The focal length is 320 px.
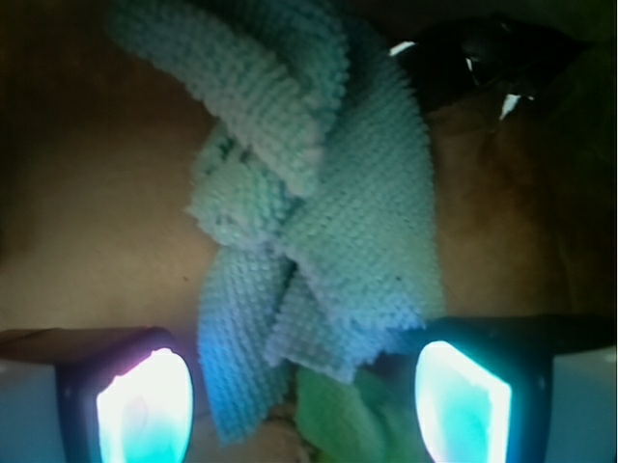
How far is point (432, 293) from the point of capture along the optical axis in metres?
0.068

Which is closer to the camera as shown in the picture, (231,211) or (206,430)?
(231,211)

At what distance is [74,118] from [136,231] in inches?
1.12

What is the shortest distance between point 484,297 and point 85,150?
10.6 centimetres

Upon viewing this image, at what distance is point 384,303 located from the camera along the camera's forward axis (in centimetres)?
6.2

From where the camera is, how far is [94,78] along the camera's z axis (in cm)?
6.5

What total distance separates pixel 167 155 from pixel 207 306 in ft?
0.118

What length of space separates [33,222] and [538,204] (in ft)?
0.390

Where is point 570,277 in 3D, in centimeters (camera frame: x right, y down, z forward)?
(6.8, 1.0, 7.2)

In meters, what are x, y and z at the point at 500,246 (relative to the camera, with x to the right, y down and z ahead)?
(0.053, 0.003, 0.079)

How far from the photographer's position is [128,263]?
0.077 metres

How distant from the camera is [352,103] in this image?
0.060 m

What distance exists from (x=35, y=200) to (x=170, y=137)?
35 millimetres

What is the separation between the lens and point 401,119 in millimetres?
62

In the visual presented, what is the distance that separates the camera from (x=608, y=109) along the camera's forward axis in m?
0.044

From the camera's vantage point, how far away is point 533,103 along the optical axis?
0.060 meters

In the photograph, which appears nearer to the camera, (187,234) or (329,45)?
(329,45)

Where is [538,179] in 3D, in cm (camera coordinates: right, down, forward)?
(5.6, -1.3, 6.9)

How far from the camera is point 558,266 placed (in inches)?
2.90
